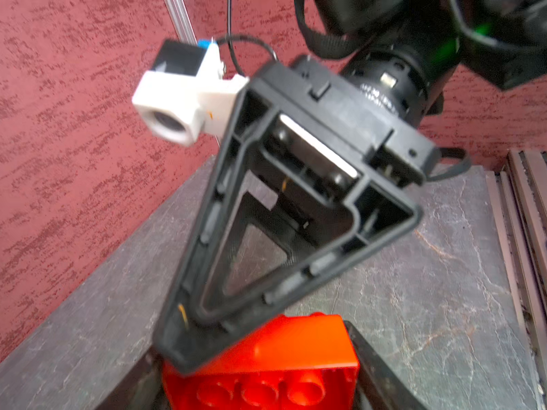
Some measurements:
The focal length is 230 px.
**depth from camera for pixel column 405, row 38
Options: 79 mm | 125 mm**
125 mm

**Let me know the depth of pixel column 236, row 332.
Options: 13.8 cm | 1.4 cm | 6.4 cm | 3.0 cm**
6.4 cm

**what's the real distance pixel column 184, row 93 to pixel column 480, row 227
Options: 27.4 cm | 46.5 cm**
46.5 cm

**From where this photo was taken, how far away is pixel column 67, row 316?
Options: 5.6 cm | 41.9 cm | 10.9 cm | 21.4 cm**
41.9 cm

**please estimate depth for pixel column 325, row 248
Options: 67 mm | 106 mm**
67 mm

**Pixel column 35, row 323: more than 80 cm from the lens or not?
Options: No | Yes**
No

